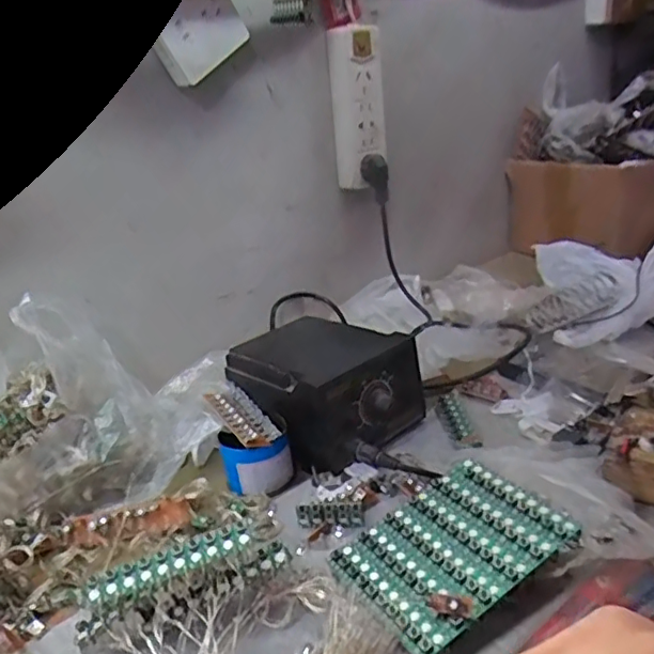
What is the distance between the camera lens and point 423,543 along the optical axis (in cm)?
39.1

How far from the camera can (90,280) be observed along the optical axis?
57.9 cm

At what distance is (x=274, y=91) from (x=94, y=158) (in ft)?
0.63

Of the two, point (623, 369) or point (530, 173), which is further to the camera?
point (530, 173)

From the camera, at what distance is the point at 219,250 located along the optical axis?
25.93 inches

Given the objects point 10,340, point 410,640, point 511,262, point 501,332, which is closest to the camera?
point 410,640

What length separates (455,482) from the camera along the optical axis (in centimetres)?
43.0

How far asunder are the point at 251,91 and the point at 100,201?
0.602ft

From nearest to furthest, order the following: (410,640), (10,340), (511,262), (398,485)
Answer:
(410,640) < (398,485) < (10,340) < (511,262)

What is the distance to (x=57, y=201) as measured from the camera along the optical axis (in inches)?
21.37

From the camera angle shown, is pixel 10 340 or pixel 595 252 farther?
pixel 595 252

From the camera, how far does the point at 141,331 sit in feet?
2.04

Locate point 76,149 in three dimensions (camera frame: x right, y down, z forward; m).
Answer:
(-0.220, -0.156, 0.542)

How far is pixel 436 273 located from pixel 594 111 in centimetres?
29.5

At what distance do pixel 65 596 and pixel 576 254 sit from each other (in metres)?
0.58

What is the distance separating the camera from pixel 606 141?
768mm

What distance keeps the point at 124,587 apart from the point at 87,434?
17.0 cm

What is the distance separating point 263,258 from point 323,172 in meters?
0.12

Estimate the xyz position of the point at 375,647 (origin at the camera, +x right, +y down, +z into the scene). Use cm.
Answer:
(2.6, 17.0, 32.7)

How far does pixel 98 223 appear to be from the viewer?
0.57 metres

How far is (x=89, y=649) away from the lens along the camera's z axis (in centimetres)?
34.5

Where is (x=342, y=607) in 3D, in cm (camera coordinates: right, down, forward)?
(0.9, 16.3, 35.8)

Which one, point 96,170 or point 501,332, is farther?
point 501,332
